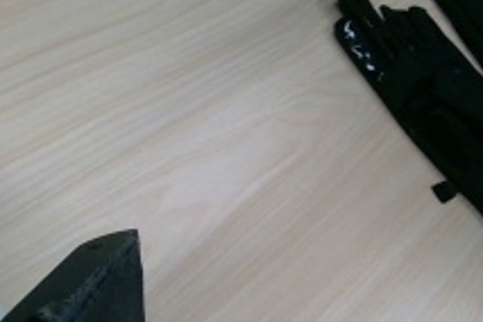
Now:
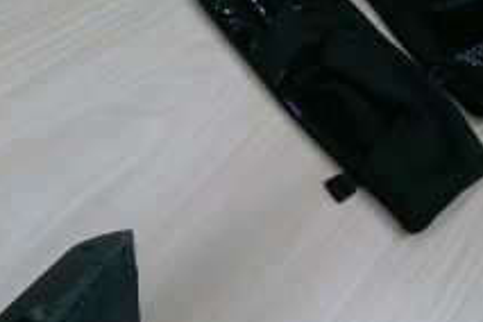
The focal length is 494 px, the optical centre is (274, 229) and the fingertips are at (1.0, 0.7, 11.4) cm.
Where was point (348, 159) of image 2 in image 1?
[450, 170]
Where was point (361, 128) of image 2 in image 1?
[462, 146]
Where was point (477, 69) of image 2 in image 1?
out of view
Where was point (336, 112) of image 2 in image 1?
[443, 132]
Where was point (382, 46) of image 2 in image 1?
[477, 81]
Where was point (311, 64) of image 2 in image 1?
[424, 94]
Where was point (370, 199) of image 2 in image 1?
[467, 202]
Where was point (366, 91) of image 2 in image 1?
[465, 117]
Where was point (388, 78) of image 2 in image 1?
[482, 107]
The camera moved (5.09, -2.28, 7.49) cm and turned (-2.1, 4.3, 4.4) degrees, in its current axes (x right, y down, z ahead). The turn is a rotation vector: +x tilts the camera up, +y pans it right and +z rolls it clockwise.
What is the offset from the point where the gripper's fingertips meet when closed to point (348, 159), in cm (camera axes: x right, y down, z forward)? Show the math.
Same point in image 1: (450, 170)
Lens distortion: small
Corrected for the turn = (450, 170) rotated by (2.1, -4.3, -4.4) degrees = (405, 141)
Disparity in x = 405 - 348 = 57 px
Pixels from centre = 405 - 274 = 131 px
Depth = (focal length · move right - pixels from centre · move ahead) / disparity = (494 · 5.09 - 131 · 7.49) / 57 = (2514.46 - 981.19) / 57 = 1533.27 / 57 = 26.9 cm
Right of the camera = (x - centre x) · depth / focal length = (348 - 274) · 26.9 / 494 = 4.0 cm
Down from the camera = (y - centre y) · depth / focal length = (159 - 229) · 26.9 / 494 = -3.8 cm
From the fingertips = (right, down, depth) - fingertips = (4.0, -3.8, 26.9) - (1.0, 0.7, 11.4) = (3.0, -4.5, 15.5) cm
Between the fingers? no
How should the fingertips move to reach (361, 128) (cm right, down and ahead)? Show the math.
Same point in image 1: (462, 146)
Lens distortion: small
Corrected for the turn = (462, 146) rotated by (2.1, -4.3, -4.4) degrees = (414, 117)
Disparity in x = 414 - 361 = 53 px
Pixels from centre = 414 - 274 = 140 px
Depth = (focal length · move right - pixels from centre · move ahead) / disparity = (494 · 5.09 - 140 · 7.49) / 53 = (2514.46 - 1048.6) / 53 = 1465.86 / 53 = 27.7 cm
Right of the camera = (x - centre x) · depth / focal length = (361 - 274) · 27.7 / 494 = 4.9 cm
Down from the camera = (y - centre y) · depth / focal length = (128 - 229) · 27.7 / 494 = -5.7 cm
From the fingertips = (right, down, depth) - fingertips = (4.9, -5.7, 27.7) - (1.0, 0.7, 11.4) = (3.9, -6.4, 16.3) cm
Between the fingers? no
